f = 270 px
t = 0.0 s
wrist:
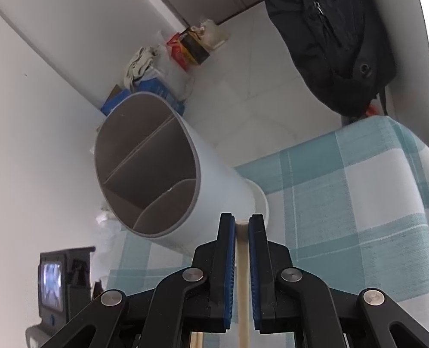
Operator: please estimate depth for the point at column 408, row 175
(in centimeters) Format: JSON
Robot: {"answer_cm": 20.0}
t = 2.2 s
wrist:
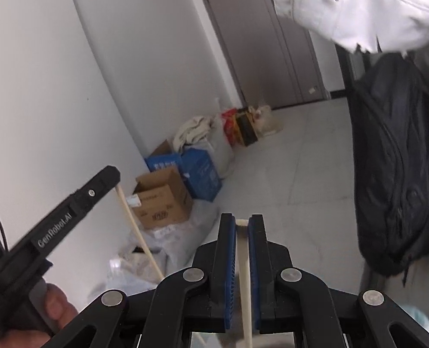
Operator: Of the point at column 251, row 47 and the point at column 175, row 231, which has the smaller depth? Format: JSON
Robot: {"answer": "point at column 175, row 231"}
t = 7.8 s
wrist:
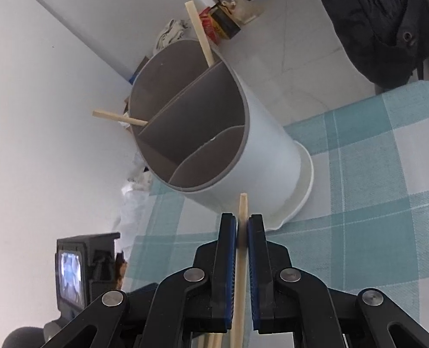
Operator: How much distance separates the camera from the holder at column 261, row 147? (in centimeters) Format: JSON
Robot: {"answer_cm": 19.7}
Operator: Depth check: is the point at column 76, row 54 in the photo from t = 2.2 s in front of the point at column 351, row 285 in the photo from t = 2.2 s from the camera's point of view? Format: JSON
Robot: {"answer": false}
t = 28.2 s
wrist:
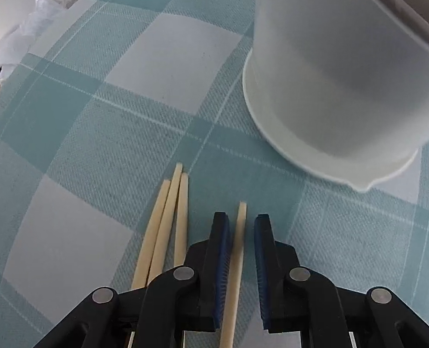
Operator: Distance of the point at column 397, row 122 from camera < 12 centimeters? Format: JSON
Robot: {"answer": true}
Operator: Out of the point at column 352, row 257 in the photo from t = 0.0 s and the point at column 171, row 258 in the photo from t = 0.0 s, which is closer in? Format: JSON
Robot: {"answer": "point at column 352, row 257 in the photo from t = 0.0 s"}
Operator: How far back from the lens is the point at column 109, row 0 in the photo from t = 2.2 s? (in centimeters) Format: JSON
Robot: {"answer_cm": 128.5}
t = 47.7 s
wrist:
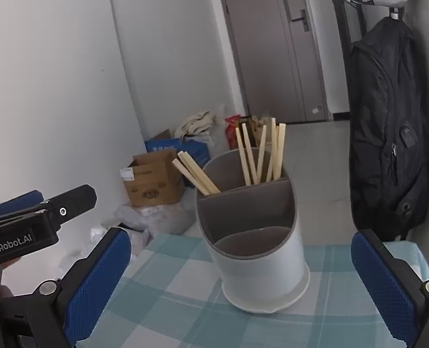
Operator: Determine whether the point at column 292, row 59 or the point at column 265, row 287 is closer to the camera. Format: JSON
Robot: {"answer": "point at column 265, row 287"}
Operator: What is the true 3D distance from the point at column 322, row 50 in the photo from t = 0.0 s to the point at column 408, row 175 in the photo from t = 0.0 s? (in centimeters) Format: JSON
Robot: {"answer_cm": 23.6}
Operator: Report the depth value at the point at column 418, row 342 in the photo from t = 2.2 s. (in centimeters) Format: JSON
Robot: {"answer_cm": 4.3}
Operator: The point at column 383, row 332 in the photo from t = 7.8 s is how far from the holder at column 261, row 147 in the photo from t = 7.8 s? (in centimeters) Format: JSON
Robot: {"answer_cm": 16.1}
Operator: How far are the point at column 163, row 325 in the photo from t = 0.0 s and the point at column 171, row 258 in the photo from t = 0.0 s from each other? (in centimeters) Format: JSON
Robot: {"answer_cm": 30.0}
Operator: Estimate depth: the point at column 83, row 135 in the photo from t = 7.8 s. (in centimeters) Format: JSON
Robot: {"answer_cm": 112.0}
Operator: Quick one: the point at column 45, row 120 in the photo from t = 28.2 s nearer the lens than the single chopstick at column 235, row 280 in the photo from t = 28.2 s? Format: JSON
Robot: {"answer": false}
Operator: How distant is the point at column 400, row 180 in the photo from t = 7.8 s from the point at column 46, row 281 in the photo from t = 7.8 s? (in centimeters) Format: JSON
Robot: {"answer_cm": 116.7}
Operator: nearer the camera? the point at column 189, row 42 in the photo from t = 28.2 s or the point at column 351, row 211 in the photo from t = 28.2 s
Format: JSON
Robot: {"answer": "point at column 351, row 211 in the photo from t = 28.2 s"}
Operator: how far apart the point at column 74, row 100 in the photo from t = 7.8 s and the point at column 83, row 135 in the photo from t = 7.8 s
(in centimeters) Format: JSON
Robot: {"answer_cm": 17.8}
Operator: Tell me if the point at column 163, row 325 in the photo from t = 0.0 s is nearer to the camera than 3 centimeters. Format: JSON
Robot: {"answer": false}
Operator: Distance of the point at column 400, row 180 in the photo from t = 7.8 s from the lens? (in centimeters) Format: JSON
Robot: {"answer_cm": 18.9}
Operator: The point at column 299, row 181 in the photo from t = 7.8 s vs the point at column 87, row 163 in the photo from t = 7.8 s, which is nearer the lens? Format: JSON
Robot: {"answer": "point at column 299, row 181 in the photo from t = 7.8 s"}
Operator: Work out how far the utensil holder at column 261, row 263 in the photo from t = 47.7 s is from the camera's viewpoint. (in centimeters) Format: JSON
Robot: {"answer_cm": 25.0}
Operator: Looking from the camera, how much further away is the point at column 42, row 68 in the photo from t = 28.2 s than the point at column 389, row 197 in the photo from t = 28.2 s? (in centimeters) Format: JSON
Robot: {"answer_cm": 3.7}
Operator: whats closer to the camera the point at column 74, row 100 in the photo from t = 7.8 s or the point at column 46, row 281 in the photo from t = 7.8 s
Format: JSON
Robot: {"answer": "point at column 46, row 281 in the photo from t = 7.8 s"}
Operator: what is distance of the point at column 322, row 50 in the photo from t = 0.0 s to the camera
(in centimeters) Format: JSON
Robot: {"answer_cm": 34.0}
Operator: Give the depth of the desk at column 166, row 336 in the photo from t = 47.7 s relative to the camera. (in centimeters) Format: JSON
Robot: {"answer_cm": 28.7}
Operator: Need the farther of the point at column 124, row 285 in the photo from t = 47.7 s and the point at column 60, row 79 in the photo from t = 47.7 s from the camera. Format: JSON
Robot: {"answer": "point at column 60, row 79 in the photo from t = 47.7 s"}
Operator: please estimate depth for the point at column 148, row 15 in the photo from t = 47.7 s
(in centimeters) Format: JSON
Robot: {"answer_cm": 149.6}
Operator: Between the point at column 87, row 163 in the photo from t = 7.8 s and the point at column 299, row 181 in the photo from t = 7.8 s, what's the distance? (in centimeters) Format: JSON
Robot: {"answer_cm": 110.4}
